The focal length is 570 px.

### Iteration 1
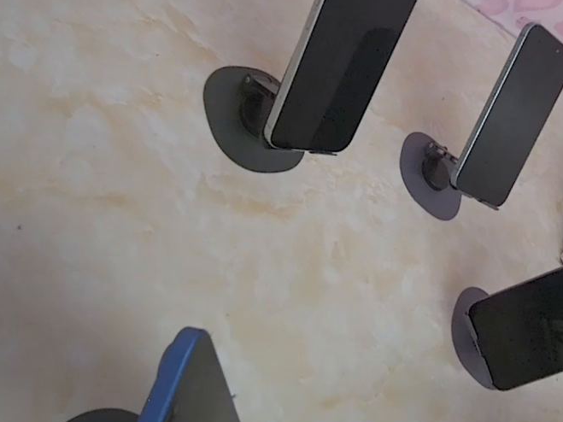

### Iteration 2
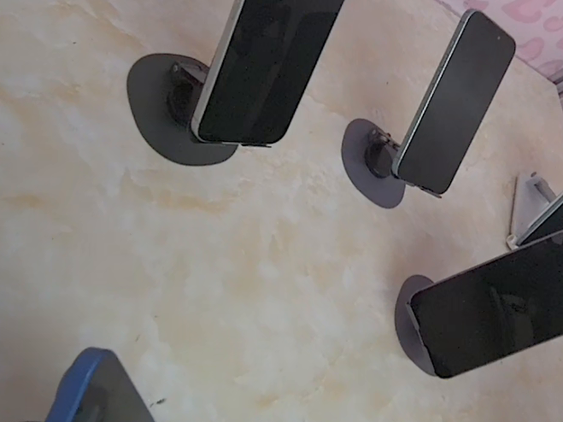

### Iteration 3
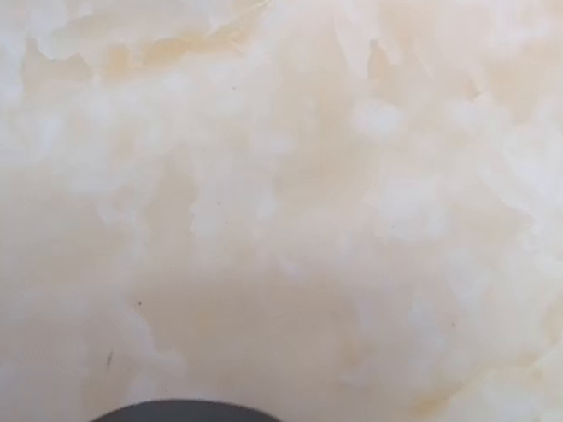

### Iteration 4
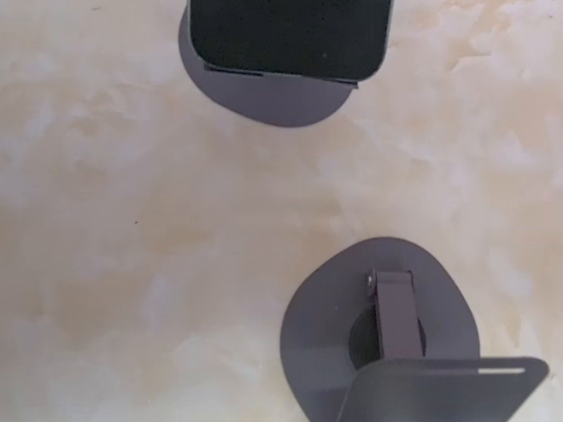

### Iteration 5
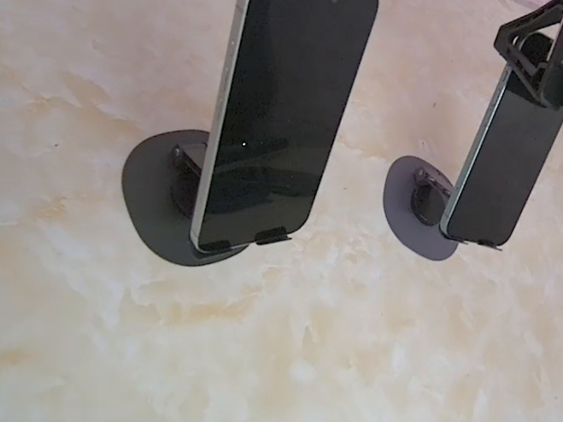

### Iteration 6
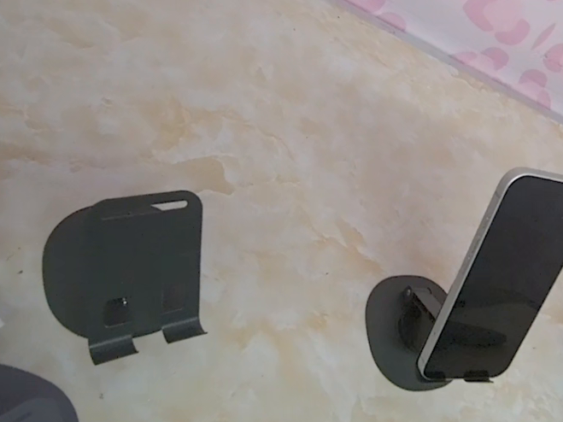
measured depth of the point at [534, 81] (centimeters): 60
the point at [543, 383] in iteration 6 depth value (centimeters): 44
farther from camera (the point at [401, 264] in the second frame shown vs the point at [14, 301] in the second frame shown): point at [401, 264] in the second frame shown
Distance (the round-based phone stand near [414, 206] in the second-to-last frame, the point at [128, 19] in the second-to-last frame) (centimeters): 24
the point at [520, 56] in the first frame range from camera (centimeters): 44
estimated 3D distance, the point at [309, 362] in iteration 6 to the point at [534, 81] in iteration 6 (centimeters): 41
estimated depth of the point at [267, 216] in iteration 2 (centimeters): 45
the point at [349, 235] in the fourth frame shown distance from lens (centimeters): 26
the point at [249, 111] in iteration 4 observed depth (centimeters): 27
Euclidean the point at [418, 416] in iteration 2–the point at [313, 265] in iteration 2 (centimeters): 15
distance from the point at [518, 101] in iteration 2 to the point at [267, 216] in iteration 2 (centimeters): 52
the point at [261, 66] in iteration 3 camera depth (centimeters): 20
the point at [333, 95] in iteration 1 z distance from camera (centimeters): 38
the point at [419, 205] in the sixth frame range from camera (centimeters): 48
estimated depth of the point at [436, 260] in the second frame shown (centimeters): 55
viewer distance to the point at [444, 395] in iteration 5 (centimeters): 42
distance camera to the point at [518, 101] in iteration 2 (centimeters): 79
